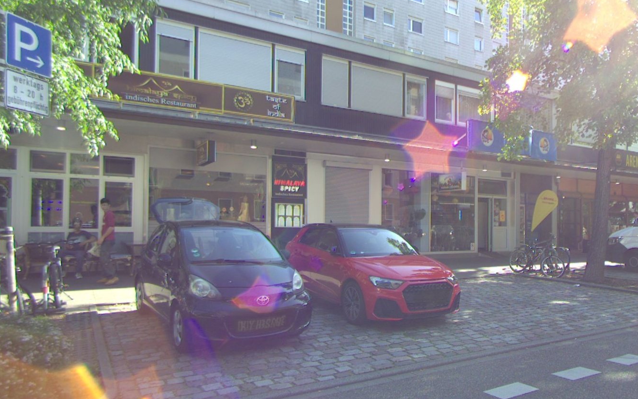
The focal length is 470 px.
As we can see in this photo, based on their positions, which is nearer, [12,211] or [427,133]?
[12,211]

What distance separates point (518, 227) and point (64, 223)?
18.6m

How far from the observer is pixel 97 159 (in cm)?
1241

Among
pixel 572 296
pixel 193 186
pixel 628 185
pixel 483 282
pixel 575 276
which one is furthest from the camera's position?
pixel 628 185

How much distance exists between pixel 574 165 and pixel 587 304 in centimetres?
1160

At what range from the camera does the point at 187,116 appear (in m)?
11.3

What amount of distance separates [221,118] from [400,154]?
596 centimetres

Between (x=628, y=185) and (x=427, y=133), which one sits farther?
(x=628, y=185)

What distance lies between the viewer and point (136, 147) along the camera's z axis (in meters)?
12.8

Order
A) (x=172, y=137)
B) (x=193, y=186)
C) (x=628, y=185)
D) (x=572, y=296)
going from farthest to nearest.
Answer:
(x=628, y=185) > (x=193, y=186) > (x=172, y=137) > (x=572, y=296)

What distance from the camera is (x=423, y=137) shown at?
17122mm

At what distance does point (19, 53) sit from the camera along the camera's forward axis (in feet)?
13.9

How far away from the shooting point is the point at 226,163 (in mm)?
13891

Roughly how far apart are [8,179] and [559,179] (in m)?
20.3

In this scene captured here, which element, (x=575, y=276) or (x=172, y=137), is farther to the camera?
(x=172, y=137)

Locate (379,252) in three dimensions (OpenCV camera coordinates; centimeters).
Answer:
(96, 79, 726)

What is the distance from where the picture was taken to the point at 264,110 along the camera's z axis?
12225 mm

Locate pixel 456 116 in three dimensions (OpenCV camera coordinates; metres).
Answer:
(5.54, -3.22, 18.57)

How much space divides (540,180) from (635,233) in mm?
7267

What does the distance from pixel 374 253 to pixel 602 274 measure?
836cm

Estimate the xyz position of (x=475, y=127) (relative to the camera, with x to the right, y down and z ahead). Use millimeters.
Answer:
(5274, -2343, 15433)

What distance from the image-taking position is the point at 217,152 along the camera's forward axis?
13.7 m

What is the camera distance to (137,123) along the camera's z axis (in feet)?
38.6
